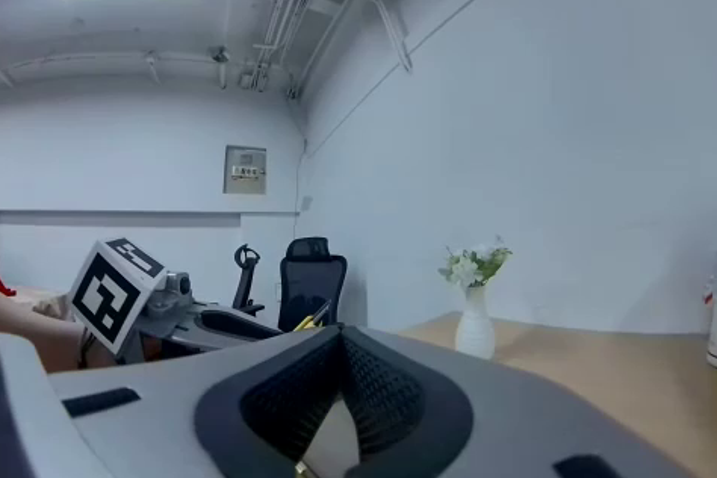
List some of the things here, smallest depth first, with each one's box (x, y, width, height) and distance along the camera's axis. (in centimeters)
1. white flower bouquet: [439, 236, 74, 54]; 46.7 cm
2. white flower vase: [455, 286, 40, 72]; 47.4 cm
3. black office chair: [278, 237, 70, 94]; 156.6 cm
4. black office chair: [231, 244, 34, 72]; 162.4 cm

